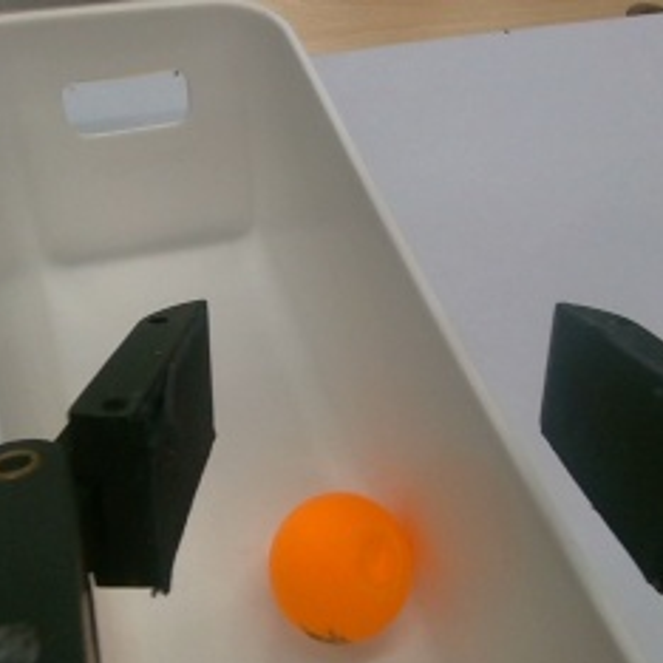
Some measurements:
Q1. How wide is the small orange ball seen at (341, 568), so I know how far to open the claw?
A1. around 43 mm

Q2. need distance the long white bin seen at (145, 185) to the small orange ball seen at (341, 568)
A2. around 155 mm

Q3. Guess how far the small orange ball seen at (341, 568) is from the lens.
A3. around 178 mm

